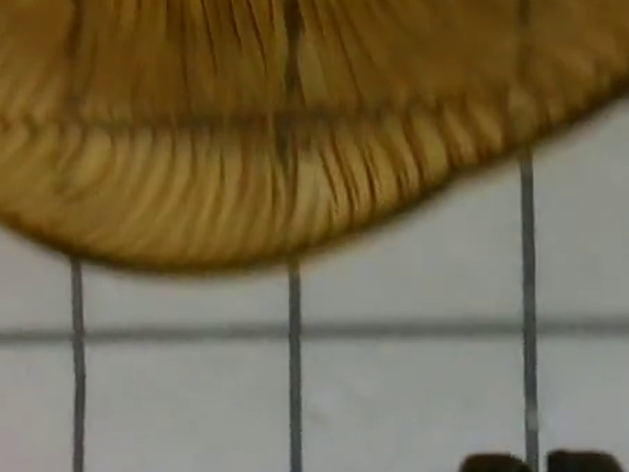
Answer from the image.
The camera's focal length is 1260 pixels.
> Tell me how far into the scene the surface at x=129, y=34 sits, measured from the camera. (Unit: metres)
0.270
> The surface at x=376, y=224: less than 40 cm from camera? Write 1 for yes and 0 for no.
1
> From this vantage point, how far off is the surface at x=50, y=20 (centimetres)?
27.5
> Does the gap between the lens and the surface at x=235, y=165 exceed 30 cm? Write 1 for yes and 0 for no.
0
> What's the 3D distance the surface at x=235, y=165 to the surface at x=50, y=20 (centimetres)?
5.6
